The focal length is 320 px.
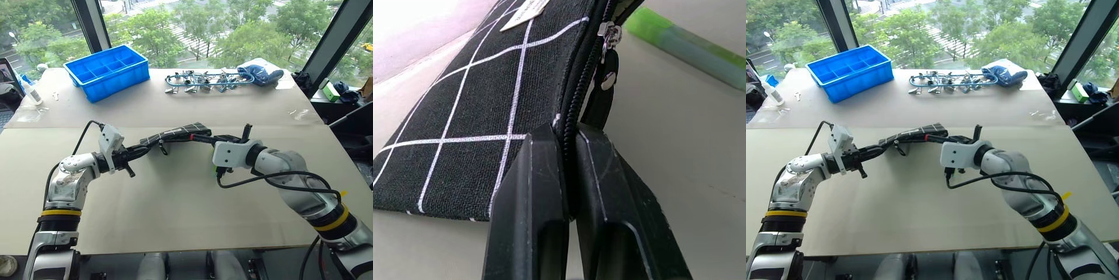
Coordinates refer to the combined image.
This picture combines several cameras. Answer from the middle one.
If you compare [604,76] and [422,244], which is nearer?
[604,76]

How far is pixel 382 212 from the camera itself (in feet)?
0.504

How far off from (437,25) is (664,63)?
0.632 ft

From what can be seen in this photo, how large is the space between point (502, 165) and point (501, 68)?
2.17 inches

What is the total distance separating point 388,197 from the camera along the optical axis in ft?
0.476

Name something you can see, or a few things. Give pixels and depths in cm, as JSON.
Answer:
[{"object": "light green highlighter", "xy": [695, 50], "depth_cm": 26.2}]

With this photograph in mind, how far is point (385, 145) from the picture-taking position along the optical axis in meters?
0.177

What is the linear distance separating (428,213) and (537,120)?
0.199 ft

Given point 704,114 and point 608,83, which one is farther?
point 704,114

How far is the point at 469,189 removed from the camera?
0.121m

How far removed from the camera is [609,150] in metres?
0.079

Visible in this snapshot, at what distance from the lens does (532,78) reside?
5.19 inches

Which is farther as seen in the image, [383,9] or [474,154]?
[383,9]

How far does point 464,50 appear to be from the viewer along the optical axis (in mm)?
195

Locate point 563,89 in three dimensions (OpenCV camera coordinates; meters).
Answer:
(0.001, -0.017, 0.106)

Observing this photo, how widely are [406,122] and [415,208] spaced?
6.4 centimetres

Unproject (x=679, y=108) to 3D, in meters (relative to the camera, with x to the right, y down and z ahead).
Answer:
(0.084, -0.023, 0.231)

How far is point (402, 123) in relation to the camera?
0.181 m
